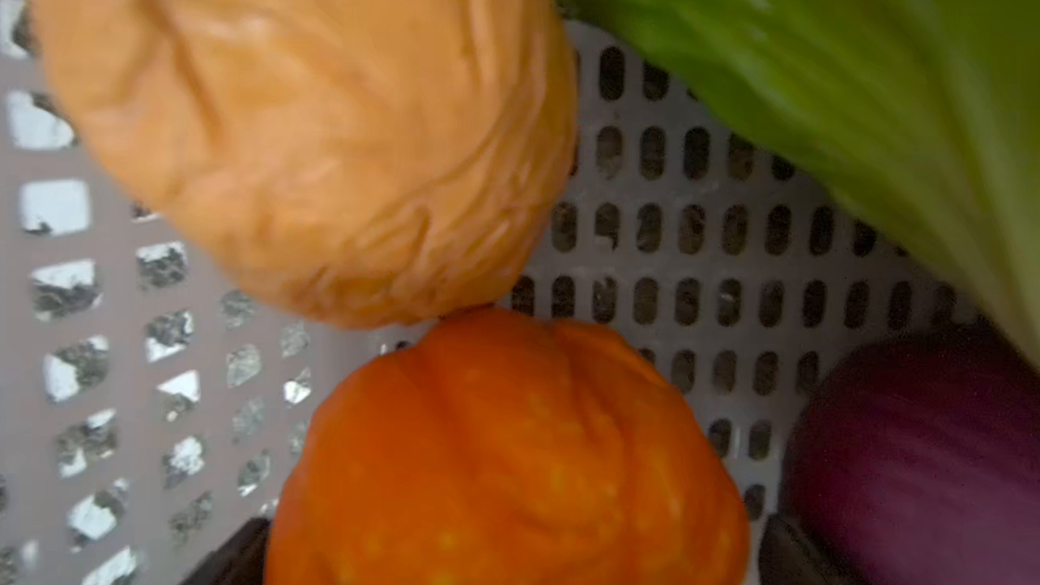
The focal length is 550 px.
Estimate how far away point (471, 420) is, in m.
0.072
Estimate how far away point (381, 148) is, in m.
0.059
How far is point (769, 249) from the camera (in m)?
0.128
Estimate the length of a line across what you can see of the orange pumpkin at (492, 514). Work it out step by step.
True span ≈ 6.9 cm
Edge pixels: (278, 514), (744, 514)
Span in the image = 744 - 278 = 466 px
